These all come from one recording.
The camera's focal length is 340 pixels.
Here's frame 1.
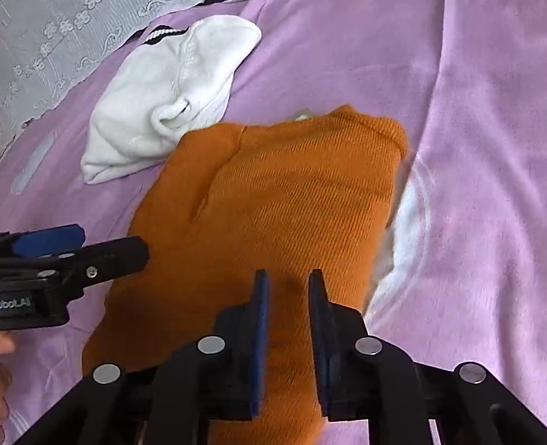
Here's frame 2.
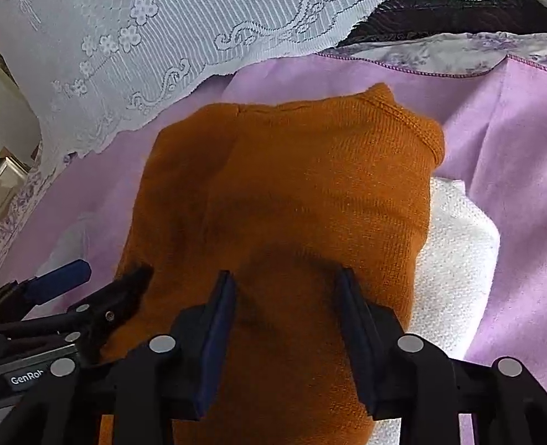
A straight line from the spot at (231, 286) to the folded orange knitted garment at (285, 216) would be 0.032 meters long.
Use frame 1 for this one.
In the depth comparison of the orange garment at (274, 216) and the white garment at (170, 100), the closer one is the orange garment.
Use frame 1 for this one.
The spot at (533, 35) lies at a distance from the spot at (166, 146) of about 0.341 meters.
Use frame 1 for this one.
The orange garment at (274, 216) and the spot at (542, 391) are 0.162 meters apart.
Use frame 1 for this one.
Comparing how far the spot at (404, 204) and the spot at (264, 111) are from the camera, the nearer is the spot at (404, 204).
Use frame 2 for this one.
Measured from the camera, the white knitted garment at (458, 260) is 0.138 meters away.
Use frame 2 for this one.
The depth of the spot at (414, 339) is 0.079 meters.
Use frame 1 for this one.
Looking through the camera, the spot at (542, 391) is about 0.107 meters away.
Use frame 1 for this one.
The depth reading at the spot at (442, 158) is 0.193 meters.
